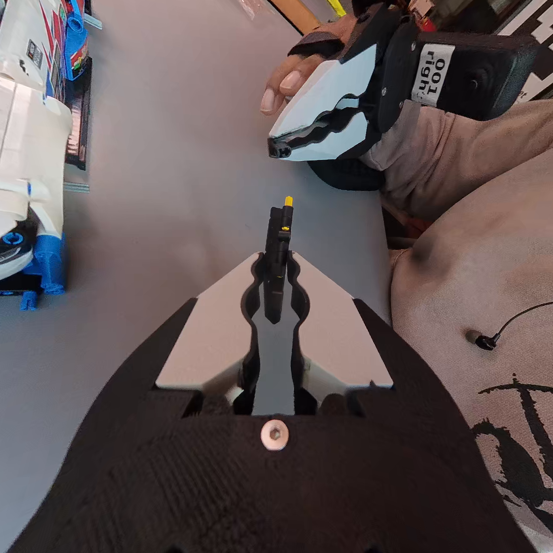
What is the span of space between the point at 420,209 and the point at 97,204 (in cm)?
44.0

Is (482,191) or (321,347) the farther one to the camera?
(482,191)

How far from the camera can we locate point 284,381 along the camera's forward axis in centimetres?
16.5

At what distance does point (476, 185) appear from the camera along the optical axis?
1.064ft

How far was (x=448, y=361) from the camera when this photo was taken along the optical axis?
214 mm

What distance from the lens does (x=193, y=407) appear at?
0.060 metres

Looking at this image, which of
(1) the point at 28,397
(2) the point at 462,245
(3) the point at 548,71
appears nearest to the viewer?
(1) the point at 28,397

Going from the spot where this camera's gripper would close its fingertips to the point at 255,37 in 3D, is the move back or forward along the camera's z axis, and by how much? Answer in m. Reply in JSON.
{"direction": "forward", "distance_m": 0.194}

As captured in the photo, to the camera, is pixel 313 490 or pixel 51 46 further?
pixel 51 46

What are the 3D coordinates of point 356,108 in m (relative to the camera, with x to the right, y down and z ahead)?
(0.065, -0.136, 0.189)

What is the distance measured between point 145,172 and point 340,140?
15.3cm

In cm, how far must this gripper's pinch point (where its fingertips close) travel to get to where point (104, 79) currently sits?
18.9

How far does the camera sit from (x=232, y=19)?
0.327 meters

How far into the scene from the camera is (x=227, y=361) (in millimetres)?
70

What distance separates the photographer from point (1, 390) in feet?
0.310

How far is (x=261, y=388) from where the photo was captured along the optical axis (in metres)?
0.154

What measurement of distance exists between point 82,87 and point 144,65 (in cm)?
7.7

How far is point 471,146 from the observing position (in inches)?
12.42

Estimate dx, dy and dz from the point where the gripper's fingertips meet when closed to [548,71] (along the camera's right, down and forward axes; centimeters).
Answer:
(56.0, -40.6, 32.4)

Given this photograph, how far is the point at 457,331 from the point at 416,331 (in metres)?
0.035

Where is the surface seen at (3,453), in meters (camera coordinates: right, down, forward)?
(-0.105, 0.068, 0.089)

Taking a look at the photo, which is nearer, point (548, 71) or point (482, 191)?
point (482, 191)

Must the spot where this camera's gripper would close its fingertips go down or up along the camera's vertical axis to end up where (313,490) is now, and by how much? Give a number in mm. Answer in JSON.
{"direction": "down", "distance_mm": 54}

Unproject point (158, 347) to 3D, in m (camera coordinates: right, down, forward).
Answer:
(-0.038, 0.023, 0.074)

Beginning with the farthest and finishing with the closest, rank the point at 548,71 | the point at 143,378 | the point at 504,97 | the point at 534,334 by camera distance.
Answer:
the point at 548,71, the point at 534,334, the point at 504,97, the point at 143,378

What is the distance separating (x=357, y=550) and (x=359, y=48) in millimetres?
236

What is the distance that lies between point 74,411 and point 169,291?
0.229 feet
